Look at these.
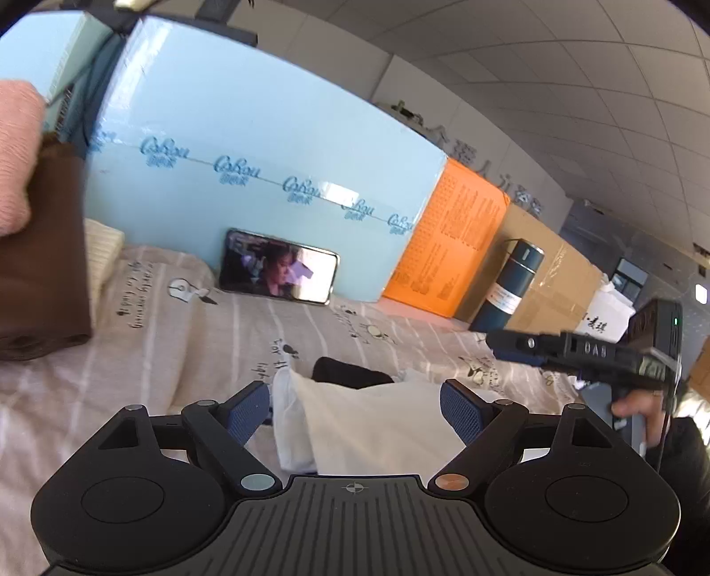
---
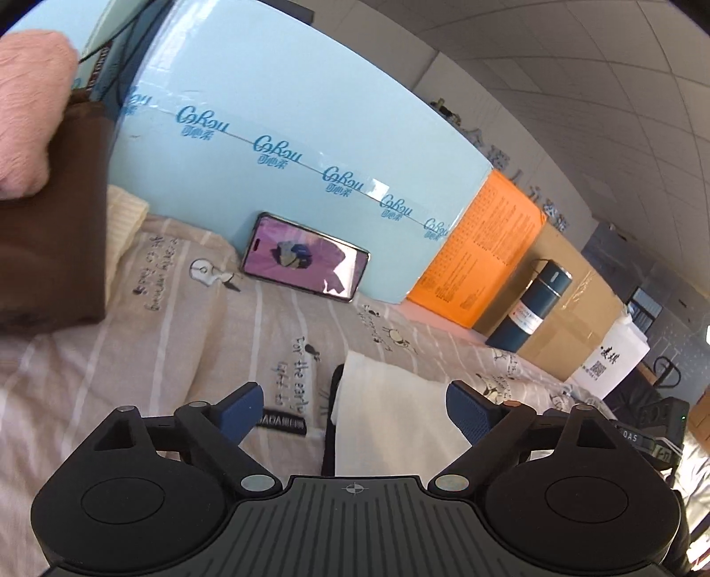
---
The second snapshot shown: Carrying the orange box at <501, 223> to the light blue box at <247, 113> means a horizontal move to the left in the frame.
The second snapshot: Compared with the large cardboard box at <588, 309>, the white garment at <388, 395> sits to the left in the photo.
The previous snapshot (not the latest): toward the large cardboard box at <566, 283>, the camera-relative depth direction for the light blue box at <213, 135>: farther
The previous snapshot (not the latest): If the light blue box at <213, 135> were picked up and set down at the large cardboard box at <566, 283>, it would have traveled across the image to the right.
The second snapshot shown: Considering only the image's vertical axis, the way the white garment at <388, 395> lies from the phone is down.
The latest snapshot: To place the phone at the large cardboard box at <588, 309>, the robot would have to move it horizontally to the right in the image.
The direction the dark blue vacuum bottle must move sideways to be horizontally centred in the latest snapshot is left.
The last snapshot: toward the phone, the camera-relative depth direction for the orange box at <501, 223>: closer
